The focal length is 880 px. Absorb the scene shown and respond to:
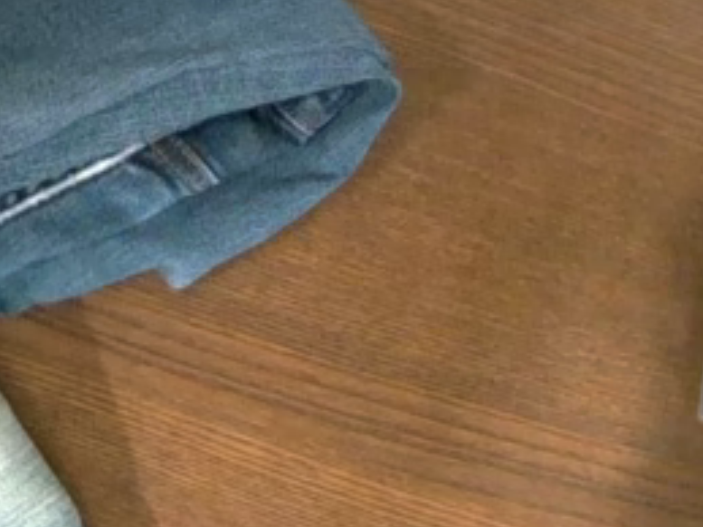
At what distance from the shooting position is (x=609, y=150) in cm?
38.3

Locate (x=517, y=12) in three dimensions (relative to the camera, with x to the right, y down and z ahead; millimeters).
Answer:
(75, -115, 399)

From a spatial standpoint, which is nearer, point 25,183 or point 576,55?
point 25,183

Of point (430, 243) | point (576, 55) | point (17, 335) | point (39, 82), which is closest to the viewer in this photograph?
point (39, 82)

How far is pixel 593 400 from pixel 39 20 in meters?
0.250

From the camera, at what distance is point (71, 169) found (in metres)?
0.300

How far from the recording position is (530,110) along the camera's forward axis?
1.260ft

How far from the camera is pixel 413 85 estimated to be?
1.249ft

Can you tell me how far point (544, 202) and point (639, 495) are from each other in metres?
0.120

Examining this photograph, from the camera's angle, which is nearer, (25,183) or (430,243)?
(25,183)

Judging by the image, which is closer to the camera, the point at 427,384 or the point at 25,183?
the point at 25,183

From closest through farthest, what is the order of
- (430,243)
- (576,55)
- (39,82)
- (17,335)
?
(39,82)
(17,335)
(430,243)
(576,55)

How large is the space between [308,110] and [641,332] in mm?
160

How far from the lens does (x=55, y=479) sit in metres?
0.299

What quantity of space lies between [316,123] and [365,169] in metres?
0.034

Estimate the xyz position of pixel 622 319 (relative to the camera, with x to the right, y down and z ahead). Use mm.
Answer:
(109, 22, 360)

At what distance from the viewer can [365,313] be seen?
346 mm

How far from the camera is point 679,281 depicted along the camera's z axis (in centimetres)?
36.8

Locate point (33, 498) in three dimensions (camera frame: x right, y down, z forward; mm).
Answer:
(-105, 77, 291)

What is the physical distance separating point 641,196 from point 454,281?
92 mm

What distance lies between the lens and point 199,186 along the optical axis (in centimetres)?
32.5

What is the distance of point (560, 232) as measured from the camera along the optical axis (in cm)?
36.8

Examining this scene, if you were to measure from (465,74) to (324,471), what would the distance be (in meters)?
0.179
